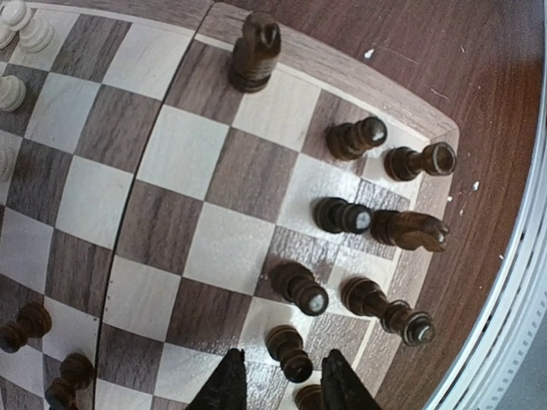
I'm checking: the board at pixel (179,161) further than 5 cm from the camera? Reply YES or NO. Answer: YES
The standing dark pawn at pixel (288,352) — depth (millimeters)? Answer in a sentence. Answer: In this image, the depth of the standing dark pawn at pixel (288,352) is roughly 99 mm.
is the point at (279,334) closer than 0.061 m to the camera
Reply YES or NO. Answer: NO
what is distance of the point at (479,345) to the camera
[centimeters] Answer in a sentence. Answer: In this image, the depth of the point at (479,345) is roughly 18.6 cm.
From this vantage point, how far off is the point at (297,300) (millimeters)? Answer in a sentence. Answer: The camera sees the point at (297,300) at a depth of 93 mm.
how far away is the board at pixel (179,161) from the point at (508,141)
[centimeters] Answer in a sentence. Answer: The 3D distance between the point at (508,141) and the board at pixel (179,161) comes to 24.2 cm.
